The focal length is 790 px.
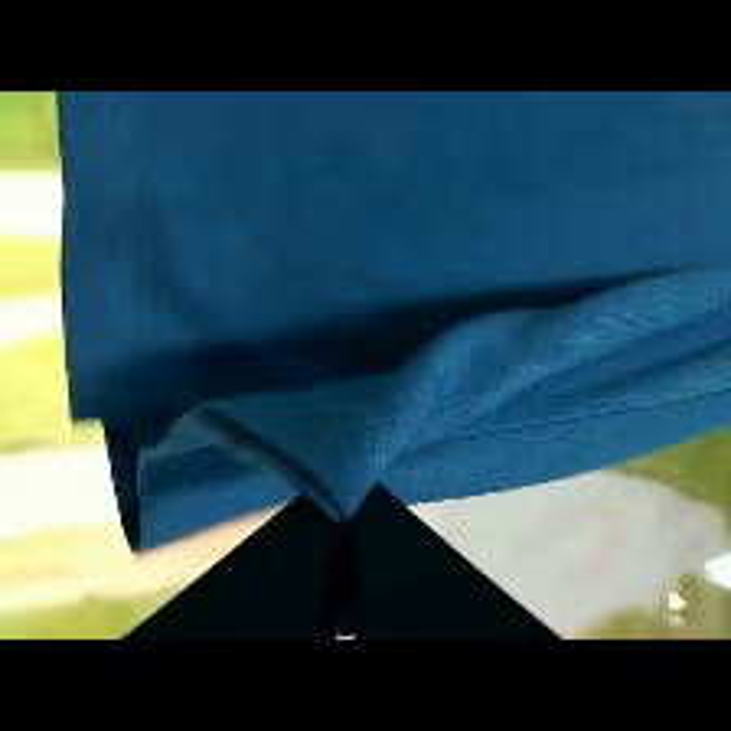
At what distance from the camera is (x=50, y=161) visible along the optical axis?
26.1 centimetres

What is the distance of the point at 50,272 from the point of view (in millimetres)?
269

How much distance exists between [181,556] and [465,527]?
125 mm

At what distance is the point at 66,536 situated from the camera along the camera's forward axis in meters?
0.294

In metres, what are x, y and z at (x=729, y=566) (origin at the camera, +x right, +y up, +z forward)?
(0.211, -0.102, 0.425)

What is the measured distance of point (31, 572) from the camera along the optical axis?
0.292 metres

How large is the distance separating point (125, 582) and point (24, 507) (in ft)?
0.165

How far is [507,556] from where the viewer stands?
365mm

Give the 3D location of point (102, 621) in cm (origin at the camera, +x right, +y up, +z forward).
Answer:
(-9.3, -9.6, 30.8)

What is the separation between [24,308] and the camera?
26.9cm

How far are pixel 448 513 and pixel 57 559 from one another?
6.37 inches

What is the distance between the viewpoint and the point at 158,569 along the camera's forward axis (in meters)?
0.311

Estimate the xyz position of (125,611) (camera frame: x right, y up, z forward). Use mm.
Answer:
(-85, -93, 311)

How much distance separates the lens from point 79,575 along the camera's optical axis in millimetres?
300

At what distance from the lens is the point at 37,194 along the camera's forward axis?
0.858 ft

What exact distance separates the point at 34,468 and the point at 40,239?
8.2 centimetres

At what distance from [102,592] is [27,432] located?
0.071 metres
